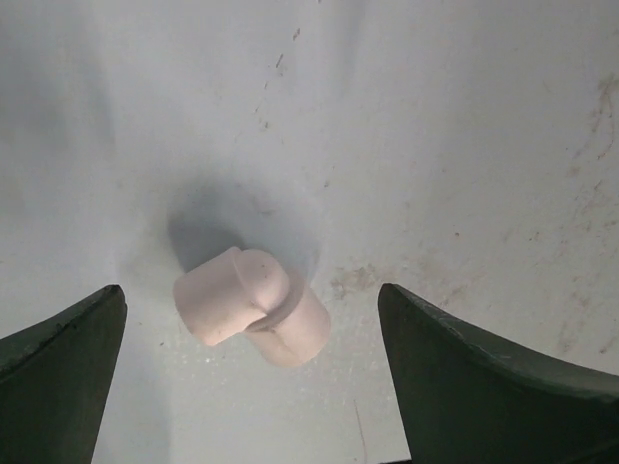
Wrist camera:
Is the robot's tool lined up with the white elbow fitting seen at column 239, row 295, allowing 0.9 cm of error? no
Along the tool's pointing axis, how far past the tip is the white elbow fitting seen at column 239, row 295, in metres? about 0.011 m
